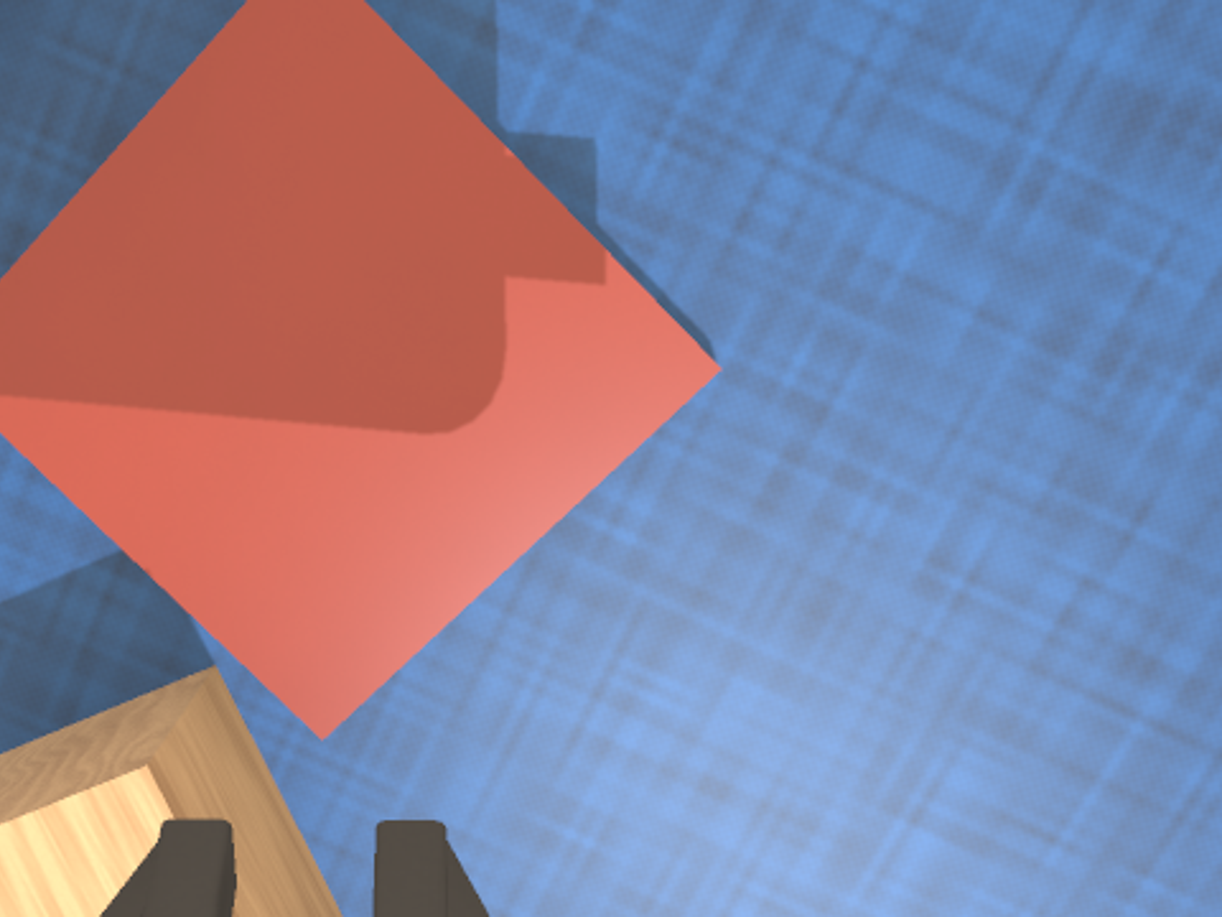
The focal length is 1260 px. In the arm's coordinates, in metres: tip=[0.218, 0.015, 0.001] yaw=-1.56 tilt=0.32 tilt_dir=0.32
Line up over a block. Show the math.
Block: pixel (108, 811)
Where the gripper would land: (390, 616)
Offset right in the image ≈ -0.036 m
Offset up in the image ≈ -0.020 m
Image right, in the arm's axes = (cos(yaw), sin(yaw)) = (cos(-1.56), sin(-1.56)) = (0.011, -1.000)
Image up, in the arm's axes = (-sin(yaw), cos(yaw)) = (1.000, 0.011)
Move = offset right × image right + offset up × image up = -0.036 × (0.011, -1.000) + (-0.020) × (1.000, 0.011) = (-0.020, 0.036) m
New position = tip + move = (0.218, 0.015) + (-0.020, 0.036) = (0.198, 0.051) m
Length of the move = √((-0.020)² + 0.036²) = 0.041 m
Lined up already (within 0.02 m)? 0.041 ≥ 0.02, so no
